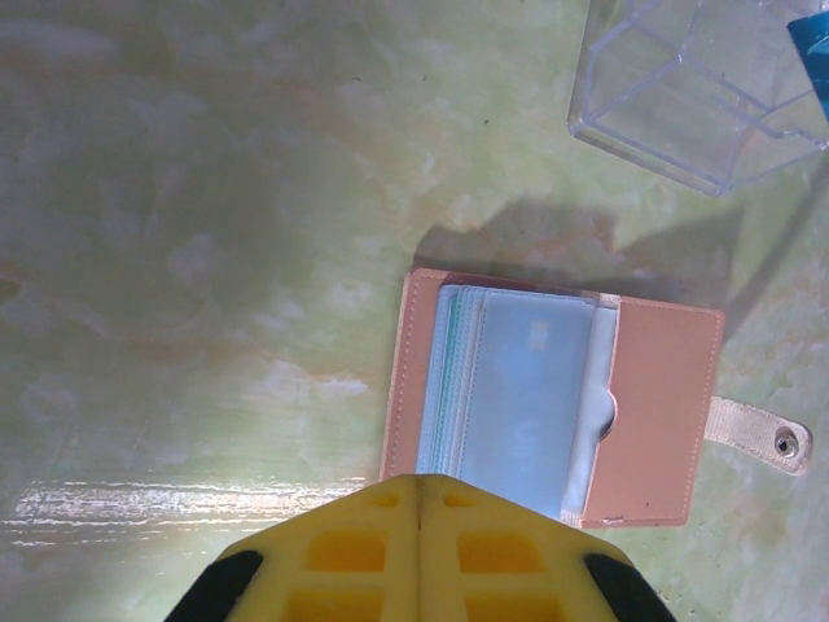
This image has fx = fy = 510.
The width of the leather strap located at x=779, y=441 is 0.020 m.
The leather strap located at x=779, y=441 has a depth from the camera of 0.214 m.
